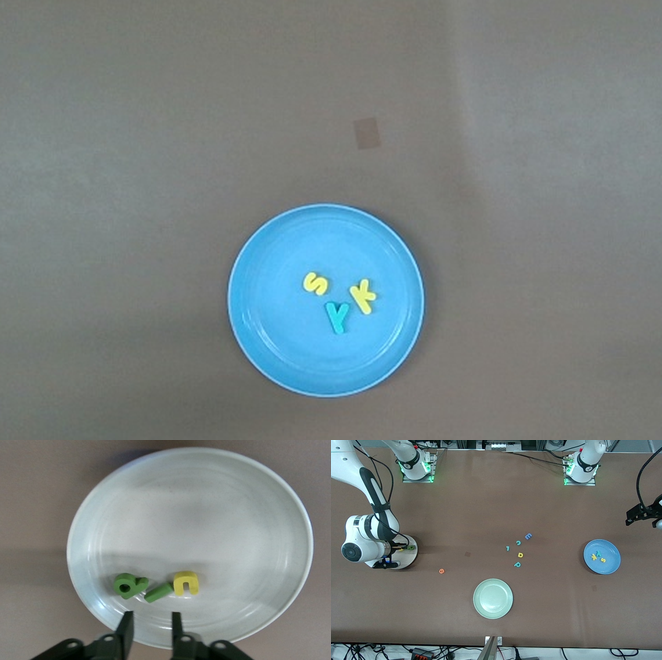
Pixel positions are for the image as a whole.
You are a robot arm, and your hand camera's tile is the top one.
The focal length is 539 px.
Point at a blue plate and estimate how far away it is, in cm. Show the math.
Position in the image: (264, 334)
Edges: (228, 300), (424, 300)
Apparent size = 424 - 228 = 196 px
Physical size ≈ 19.8 cm
Depth = focal length × physical size / apparent size = 539 × 19.8 / 196 = 54.5 cm
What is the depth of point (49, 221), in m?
0.55
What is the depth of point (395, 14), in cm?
53.6
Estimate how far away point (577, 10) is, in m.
0.54
